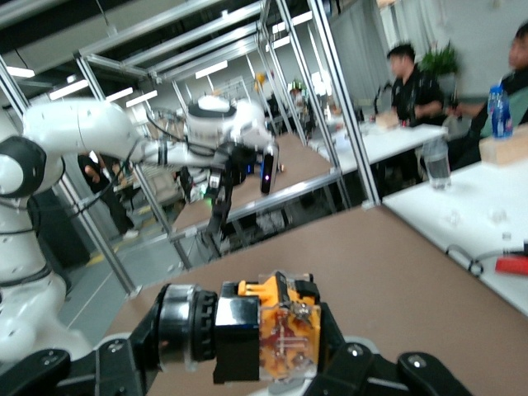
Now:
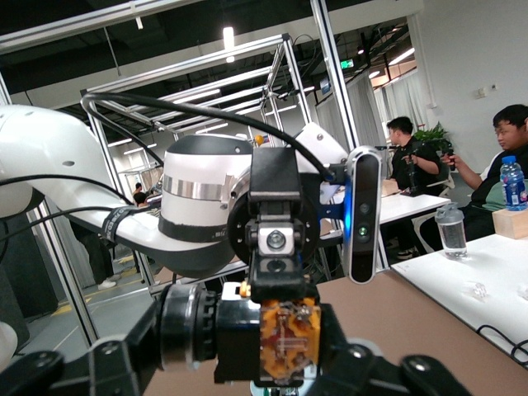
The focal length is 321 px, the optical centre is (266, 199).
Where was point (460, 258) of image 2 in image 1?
[443, 189]
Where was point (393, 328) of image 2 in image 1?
[376, 255]
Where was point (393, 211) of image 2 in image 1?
[389, 148]
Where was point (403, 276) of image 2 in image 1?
[390, 210]
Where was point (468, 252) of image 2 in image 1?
[451, 183]
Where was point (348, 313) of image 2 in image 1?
[340, 245]
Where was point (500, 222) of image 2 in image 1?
[486, 153]
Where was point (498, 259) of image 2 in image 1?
[478, 187]
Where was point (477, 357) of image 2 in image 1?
[440, 273]
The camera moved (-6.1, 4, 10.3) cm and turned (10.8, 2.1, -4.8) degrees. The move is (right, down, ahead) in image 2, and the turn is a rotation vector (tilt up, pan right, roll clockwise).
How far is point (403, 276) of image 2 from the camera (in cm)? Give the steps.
Same point in image 1: (390, 210)
Lens distortion: small
With the camera's turn undone = (390, 210) rotated by (-10.8, -2.1, 4.8) degrees = (376, 281)
Parallax in x = 376 − 403 = -27 px
Pixels from centre = 376 − 266 = 110 px
Depth = (focal length × move right − pixels from centre × move ahead) / parallax = (321 × (-6.1) − 110 × 10.3) / (-27) = (-1958.1 − 1133) / (-27) = -3091.1 / (-27) = 114.5 cm
